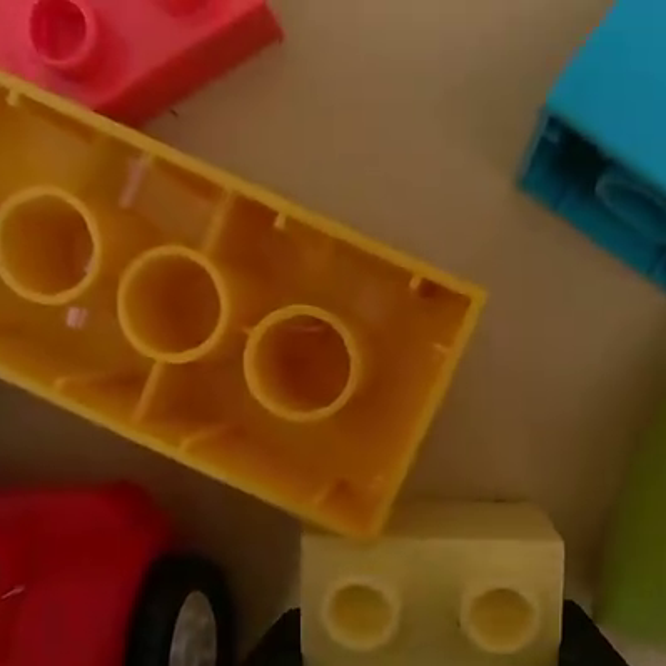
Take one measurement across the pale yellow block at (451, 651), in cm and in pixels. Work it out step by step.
Real size ≈ 3.1 cm
Edge pixels: (302, 651), (556, 651)
Apparent size = 556 - 302 = 254 px
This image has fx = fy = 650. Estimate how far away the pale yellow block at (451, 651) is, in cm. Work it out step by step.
Distance = focal length · real size / apparent size = 650 · 3.1 / 254 = 7.9 cm
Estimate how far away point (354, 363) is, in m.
0.072
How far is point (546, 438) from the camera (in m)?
0.099
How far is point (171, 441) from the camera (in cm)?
7.4
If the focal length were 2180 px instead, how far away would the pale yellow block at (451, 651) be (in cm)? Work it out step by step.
Distance = focal length · real size / apparent size = 2180 · 3.1 / 254 = 26.6 cm
